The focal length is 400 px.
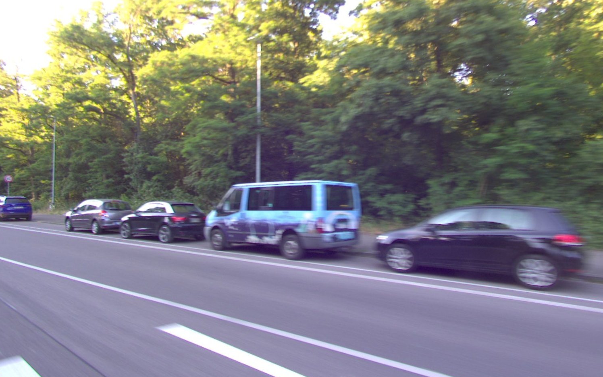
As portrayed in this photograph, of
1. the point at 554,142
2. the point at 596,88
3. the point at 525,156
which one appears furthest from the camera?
the point at 596,88

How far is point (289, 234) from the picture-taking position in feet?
34.7

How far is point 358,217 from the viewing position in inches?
432

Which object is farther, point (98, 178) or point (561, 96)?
point (98, 178)

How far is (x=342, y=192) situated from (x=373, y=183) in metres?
6.54

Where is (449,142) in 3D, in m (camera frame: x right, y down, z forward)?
(5.59, -1.67, 14.98)

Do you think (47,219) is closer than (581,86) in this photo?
No

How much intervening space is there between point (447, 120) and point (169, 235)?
10.1 metres

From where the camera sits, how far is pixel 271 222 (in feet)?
34.7

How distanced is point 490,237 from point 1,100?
56.3 metres

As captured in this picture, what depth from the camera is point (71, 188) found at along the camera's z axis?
3860 cm

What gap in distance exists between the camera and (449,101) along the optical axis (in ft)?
44.6

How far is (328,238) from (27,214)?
81.9 ft

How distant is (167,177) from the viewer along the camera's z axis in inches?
1285

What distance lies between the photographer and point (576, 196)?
41.9 feet

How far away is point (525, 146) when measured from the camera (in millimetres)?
12424

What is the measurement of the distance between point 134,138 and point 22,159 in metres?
25.6

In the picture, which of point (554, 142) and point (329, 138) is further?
point (329, 138)

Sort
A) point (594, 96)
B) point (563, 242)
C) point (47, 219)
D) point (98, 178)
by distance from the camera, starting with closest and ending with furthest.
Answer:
point (563, 242), point (594, 96), point (47, 219), point (98, 178)

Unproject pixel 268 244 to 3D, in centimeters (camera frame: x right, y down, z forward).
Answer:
(-87, 144, 1074)

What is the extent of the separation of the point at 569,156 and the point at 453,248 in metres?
11.1

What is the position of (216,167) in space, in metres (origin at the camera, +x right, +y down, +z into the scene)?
(-4.61, -1.13, 22.01)

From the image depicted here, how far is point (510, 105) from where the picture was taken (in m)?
12.9
